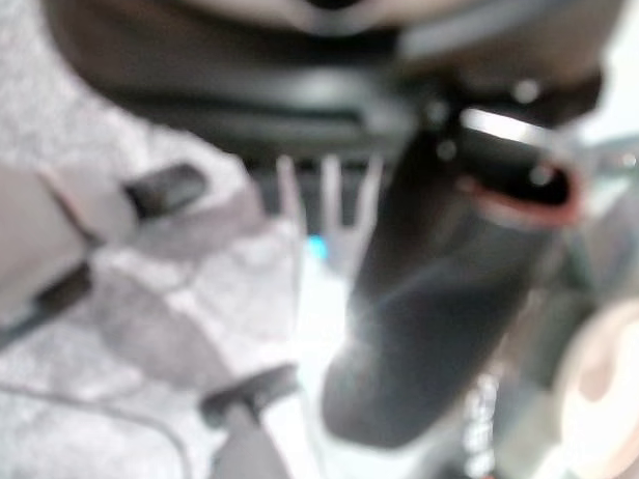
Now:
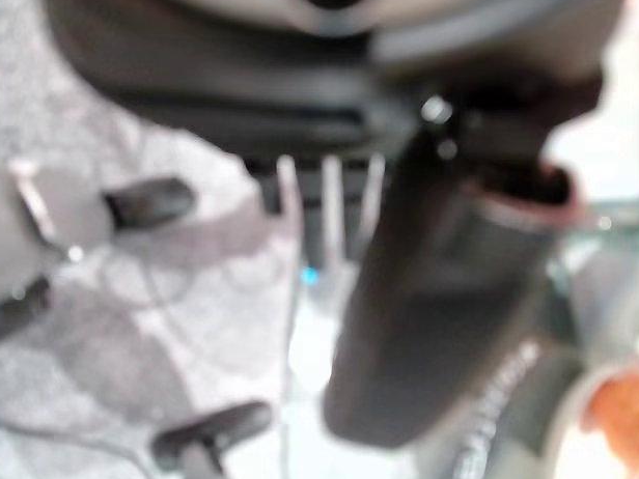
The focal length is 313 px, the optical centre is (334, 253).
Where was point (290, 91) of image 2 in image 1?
on the gripper
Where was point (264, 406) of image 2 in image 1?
[295, 369]
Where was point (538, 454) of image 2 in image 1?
[548, 393]
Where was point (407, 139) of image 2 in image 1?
on the gripper
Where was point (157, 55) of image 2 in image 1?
on the gripper
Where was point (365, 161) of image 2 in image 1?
on the gripper
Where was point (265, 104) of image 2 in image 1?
on the gripper
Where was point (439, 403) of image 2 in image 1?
on the gripper
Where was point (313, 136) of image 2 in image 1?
on the gripper
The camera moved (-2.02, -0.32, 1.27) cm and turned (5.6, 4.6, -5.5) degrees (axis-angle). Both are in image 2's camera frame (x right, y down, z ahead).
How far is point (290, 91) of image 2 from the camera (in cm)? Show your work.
Same point in image 1: it moves with the camera, so can't triangulate
Depth by eye ≈ 4.9 cm
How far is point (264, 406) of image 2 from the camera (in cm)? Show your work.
Same point in image 1: (295, 369)
Lens distortion: small
With the camera's turn undone = (295, 369) rotated by (-5.6, -4.6, 5.5) degrees = (254, 401)
Parallax in x = 254 - 264 = -10 px
Pixels from centre = 254 - 334 = -80 px
Depth = (focal length × move right - pixels from centre × move ahead) / parallax = (313 × (-2.02) - (-80) × 1.27) / (-10) = (-632.26 - (-101.6)) / (-10) = -530.66 / (-10) = 53.1 cm
